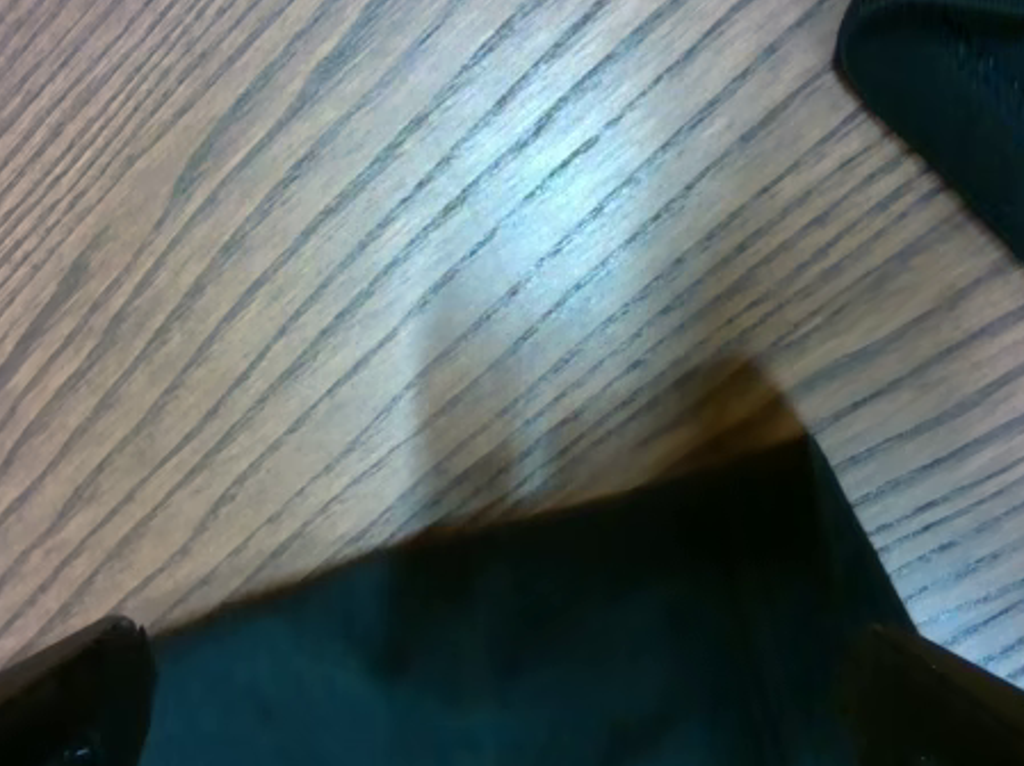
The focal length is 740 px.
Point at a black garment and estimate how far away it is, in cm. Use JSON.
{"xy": [584, 653], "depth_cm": 17.3}
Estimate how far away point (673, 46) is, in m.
0.15
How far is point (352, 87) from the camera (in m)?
0.16
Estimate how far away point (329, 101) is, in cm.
16.3
